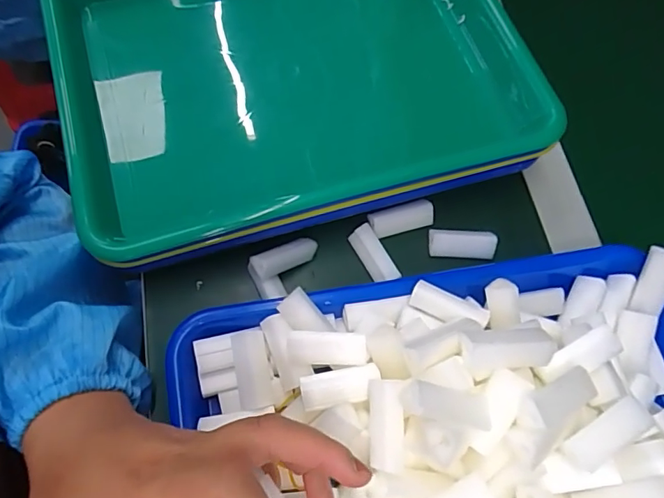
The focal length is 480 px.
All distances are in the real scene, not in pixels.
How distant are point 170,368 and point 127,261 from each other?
0.072 m

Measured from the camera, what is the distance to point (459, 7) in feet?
1.332

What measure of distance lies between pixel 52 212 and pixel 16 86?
0.921m

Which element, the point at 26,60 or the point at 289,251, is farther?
the point at 26,60

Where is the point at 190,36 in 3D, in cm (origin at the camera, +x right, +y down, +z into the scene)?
(-11.4, -17.1, 37.9)

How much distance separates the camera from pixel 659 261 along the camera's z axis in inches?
12.91

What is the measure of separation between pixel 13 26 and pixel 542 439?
107.4cm

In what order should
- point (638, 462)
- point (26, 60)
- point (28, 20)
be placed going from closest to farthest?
point (638, 462)
point (28, 20)
point (26, 60)

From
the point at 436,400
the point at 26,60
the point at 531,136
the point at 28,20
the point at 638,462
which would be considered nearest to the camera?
the point at 436,400

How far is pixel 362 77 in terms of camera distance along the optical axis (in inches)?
18.45

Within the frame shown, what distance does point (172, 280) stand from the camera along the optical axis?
33.1cm

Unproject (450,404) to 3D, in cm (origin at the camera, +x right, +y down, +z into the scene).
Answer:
(5.9, 7.8, 24.6)

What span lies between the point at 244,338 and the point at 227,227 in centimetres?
7.1

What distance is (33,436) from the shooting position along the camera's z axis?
219mm

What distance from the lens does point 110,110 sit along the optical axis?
394mm

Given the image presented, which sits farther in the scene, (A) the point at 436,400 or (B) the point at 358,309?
(B) the point at 358,309

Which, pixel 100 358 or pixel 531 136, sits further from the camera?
pixel 531 136

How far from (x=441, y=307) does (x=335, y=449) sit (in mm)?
127

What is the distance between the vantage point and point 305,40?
1.518ft

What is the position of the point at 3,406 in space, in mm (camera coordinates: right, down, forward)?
(-159, 77, 222)

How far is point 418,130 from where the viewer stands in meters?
0.498

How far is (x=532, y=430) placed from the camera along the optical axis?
0.820ft

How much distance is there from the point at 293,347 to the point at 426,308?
0.086 metres
